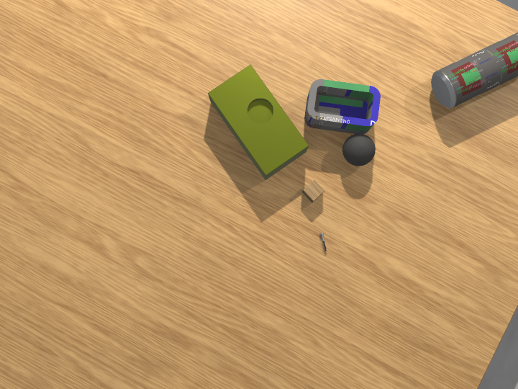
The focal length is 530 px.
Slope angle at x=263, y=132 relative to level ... 0 deg
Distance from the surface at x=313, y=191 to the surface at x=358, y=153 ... 7.5 cm
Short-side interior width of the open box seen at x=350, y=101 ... 3.6 cm
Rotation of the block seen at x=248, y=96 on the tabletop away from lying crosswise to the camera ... 55 deg
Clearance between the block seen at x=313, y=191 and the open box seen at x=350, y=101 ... 7.3 cm
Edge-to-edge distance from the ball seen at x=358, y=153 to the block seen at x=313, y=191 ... 4.9 cm
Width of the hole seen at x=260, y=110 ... 3.4 cm
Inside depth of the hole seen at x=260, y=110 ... 0.6 cm
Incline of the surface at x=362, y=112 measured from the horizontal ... 1 deg
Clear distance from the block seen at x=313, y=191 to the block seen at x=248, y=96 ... 3.8 cm
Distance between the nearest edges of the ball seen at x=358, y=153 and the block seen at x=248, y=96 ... 4.6 cm
